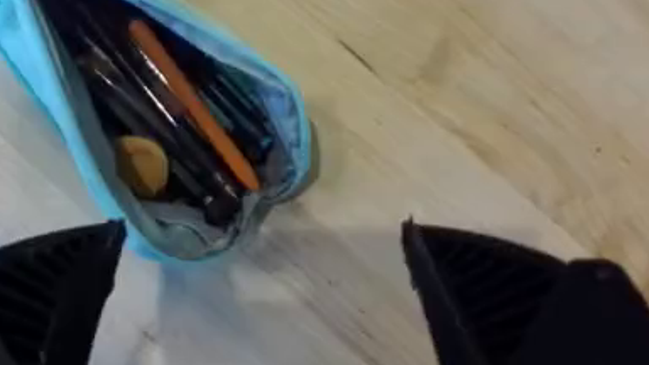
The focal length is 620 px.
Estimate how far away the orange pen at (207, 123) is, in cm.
33.8
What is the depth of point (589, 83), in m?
0.373
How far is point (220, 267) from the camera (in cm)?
37.2
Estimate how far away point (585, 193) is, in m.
0.368
